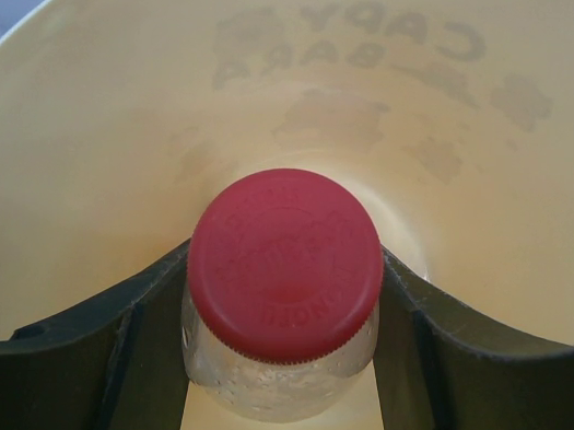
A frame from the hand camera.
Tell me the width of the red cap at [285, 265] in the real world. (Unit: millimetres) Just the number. 45
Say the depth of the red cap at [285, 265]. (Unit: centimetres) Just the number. 10
